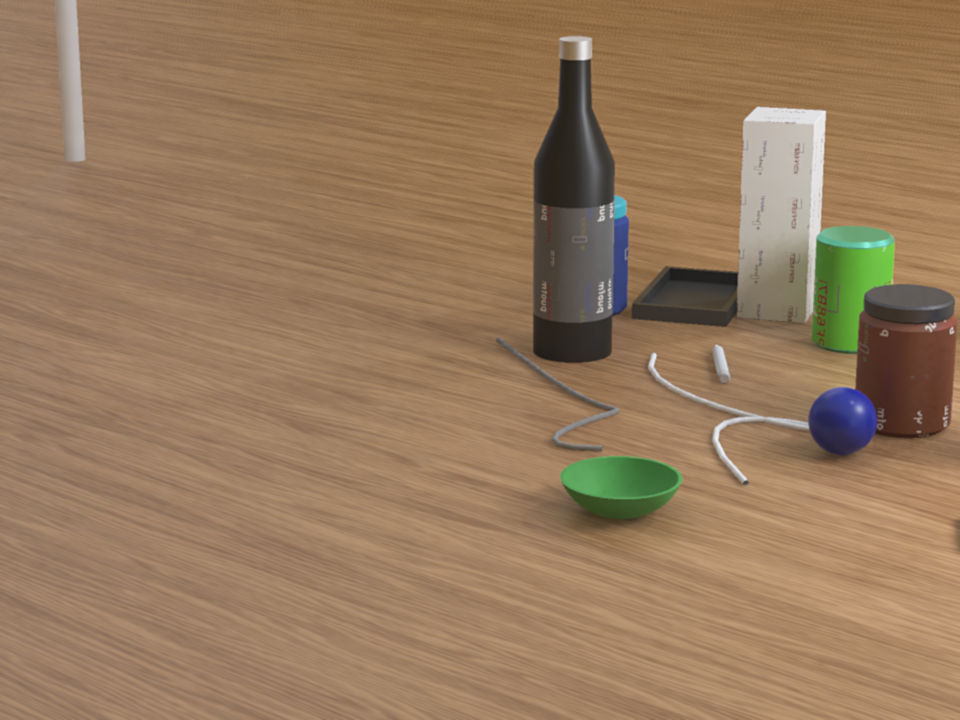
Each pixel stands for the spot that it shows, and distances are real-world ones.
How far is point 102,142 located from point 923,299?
1515mm

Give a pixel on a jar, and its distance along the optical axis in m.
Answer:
[907,358], 1.834 m

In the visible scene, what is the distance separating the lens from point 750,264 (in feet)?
7.18

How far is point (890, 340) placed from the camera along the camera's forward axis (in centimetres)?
183.5

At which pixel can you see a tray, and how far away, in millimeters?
(689, 297), 2270 millimeters

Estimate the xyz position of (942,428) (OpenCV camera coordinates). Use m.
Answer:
(0.395, 0.058, 1.865)

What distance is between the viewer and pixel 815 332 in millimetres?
2108

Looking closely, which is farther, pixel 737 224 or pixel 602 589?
pixel 737 224

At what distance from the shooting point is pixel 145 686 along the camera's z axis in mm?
1410

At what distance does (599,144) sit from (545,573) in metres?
0.57

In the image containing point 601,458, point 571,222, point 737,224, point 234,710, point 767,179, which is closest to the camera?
point 234,710

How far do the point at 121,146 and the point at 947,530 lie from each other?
65.09 inches

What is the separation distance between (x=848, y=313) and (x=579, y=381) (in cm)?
27.4

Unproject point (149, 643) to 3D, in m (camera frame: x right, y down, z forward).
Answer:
(-0.223, 0.191, 1.472)

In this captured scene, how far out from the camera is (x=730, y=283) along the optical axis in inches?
91.22

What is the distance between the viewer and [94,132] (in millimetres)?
3107

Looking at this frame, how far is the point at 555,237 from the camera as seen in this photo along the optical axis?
203.4cm

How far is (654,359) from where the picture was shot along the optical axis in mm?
2063

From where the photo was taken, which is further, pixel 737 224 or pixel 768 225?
pixel 737 224
